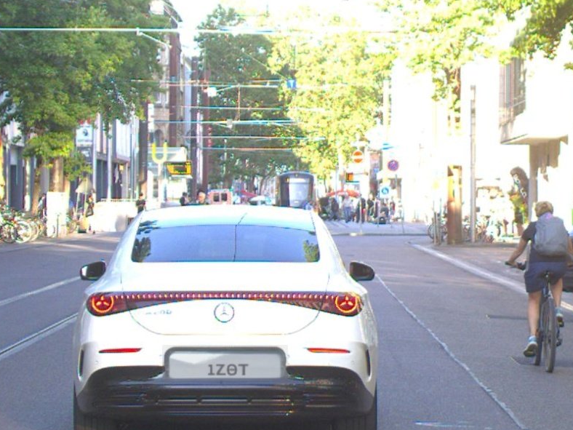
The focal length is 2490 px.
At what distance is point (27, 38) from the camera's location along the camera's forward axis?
72.6 meters

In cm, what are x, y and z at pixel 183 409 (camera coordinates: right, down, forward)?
(-57, 108, 1388)

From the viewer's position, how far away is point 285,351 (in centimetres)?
1382

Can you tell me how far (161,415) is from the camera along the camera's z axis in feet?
45.4

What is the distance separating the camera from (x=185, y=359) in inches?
544

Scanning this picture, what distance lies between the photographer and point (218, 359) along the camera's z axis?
13.8 m

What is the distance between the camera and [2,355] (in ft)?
77.0

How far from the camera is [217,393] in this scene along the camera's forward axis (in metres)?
13.7

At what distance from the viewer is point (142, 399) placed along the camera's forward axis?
13.9m

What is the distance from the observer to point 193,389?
45.5 ft
